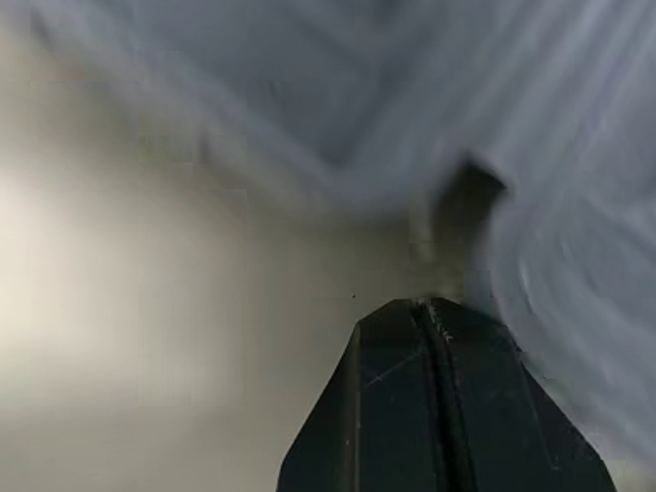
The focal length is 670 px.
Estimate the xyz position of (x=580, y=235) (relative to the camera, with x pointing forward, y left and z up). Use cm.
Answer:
(10.0, -3.8, 0.2)

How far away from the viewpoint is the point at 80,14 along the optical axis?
86 mm

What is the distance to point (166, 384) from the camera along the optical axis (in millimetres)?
91

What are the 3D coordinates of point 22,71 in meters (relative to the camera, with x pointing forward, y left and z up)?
(0.094, 0.042, 0.024)

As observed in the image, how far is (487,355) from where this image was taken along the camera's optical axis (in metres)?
0.07

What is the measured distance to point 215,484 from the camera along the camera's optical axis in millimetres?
90

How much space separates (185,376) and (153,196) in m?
0.03

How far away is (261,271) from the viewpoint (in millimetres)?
96

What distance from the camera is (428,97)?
101mm

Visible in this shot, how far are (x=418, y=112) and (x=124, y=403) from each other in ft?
0.19

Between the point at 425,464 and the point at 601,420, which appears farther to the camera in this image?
the point at 601,420

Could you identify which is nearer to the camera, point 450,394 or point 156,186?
point 450,394

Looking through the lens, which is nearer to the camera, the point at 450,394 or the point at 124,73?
the point at 450,394

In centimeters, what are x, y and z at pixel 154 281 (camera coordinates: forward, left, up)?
(9.3, 2.4, -0.5)

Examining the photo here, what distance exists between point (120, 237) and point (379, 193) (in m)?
0.04

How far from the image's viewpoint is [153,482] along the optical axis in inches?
3.47

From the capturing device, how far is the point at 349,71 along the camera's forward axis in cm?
10.0

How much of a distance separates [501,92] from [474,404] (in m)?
0.06

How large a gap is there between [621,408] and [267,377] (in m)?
0.05

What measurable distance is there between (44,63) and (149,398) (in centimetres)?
4.9

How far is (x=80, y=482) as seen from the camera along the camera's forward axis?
0.283ft
